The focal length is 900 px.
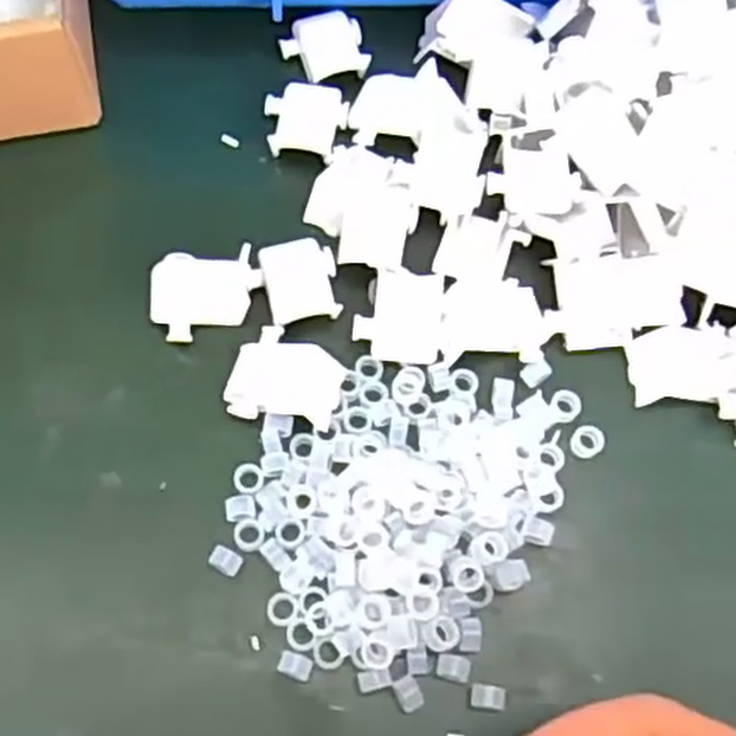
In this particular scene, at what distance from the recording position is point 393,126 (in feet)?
1.02

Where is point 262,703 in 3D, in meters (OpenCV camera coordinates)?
(-0.029, 0.090, 0.248)

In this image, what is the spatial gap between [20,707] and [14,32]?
0.650 ft

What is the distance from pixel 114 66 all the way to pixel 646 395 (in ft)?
0.72

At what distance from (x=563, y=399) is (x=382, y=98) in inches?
4.83

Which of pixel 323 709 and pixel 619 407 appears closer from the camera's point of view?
pixel 323 709

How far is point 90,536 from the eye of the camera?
261 millimetres

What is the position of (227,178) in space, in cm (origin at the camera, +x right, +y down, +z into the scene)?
(-4.9, -6.7, 30.9)

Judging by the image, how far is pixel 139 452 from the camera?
271 mm

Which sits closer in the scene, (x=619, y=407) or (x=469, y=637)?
(x=469, y=637)

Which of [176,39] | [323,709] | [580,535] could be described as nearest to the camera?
[323,709]

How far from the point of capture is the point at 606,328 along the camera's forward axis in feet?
0.94

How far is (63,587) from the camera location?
0.838 feet

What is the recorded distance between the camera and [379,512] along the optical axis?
10.11 inches

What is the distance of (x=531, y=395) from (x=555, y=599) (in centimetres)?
5.9

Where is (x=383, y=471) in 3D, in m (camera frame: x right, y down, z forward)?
(0.004, 0.030, 0.263)

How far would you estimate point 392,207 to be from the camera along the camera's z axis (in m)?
0.29

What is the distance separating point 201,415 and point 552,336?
0.367ft

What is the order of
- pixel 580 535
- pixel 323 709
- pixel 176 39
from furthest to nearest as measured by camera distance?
pixel 176 39 → pixel 580 535 → pixel 323 709

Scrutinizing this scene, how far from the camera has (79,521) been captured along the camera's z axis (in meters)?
0.26

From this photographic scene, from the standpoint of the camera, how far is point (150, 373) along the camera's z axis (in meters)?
0.28

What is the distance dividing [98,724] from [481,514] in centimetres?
11.7

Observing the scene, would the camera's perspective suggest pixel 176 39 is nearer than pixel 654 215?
No
